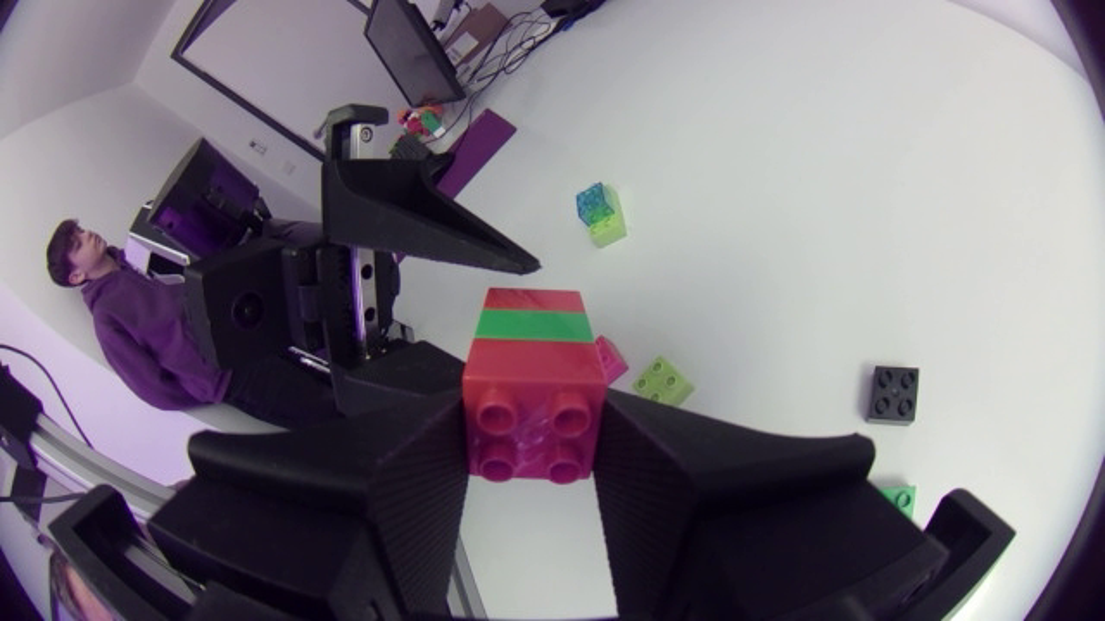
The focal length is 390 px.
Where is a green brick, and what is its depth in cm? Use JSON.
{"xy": [505, 321], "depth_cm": 11.2}
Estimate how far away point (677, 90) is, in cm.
42.6
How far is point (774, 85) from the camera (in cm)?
32.4
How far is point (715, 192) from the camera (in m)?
0.32
